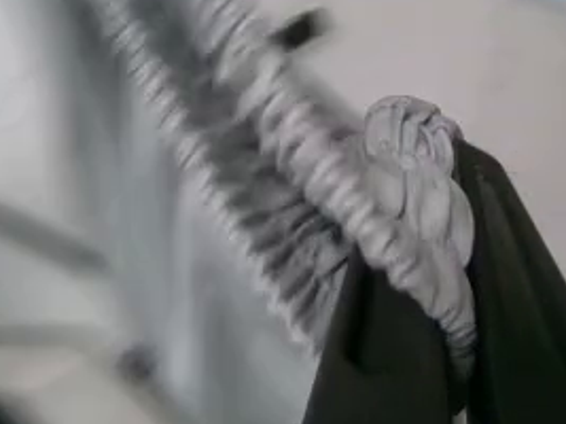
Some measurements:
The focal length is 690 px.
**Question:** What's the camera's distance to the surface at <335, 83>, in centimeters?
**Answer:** 123.3

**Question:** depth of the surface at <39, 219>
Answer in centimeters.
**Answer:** 112.6

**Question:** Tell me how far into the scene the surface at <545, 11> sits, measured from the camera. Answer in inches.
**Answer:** 51.3

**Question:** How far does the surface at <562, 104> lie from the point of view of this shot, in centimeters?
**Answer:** 120.3

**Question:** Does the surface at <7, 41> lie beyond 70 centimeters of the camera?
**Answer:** Yes.

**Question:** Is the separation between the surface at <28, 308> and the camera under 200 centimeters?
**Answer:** Yes.

